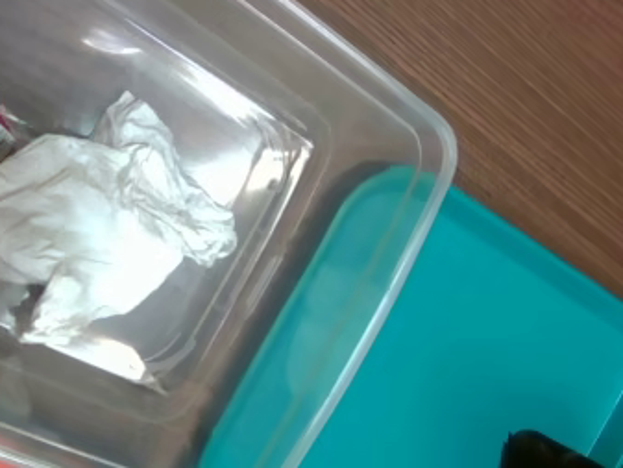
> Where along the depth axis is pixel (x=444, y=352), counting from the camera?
roughly 40.2 centimetres
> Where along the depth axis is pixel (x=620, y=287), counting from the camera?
roughly 46.3 centimetres
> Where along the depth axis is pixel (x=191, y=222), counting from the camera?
roughly 28.5 centimetres
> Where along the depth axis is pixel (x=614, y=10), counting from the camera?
roughly 41.6 centimetres
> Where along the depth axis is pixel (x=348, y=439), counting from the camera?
roughly 38.1 centimetres
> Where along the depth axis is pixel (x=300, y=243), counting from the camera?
roughly 34.2 centimetres
